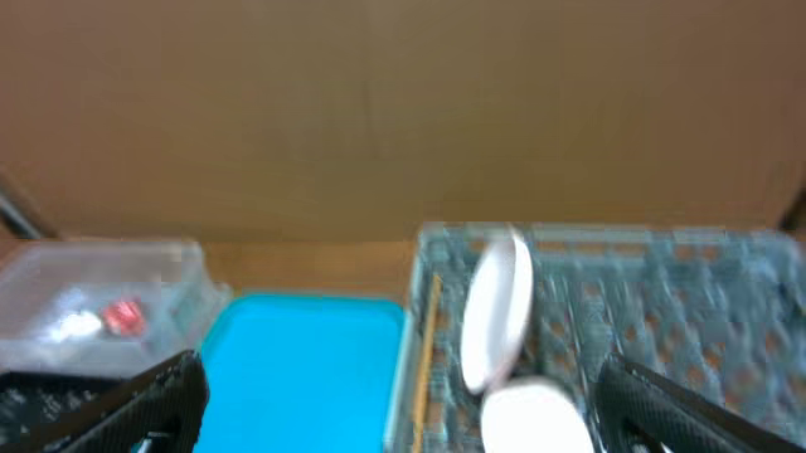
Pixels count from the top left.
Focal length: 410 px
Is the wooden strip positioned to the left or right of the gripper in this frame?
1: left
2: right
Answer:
2
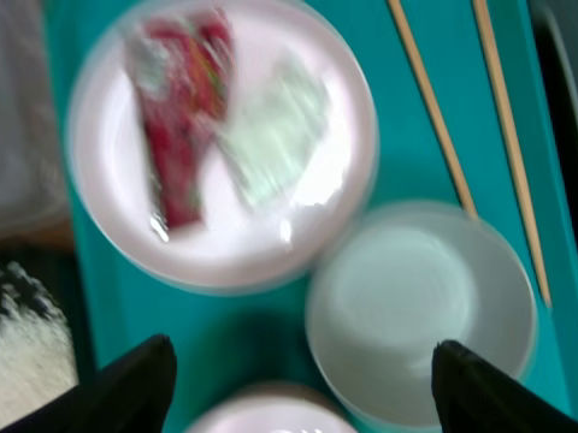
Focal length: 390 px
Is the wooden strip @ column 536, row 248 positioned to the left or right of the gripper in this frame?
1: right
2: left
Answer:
1
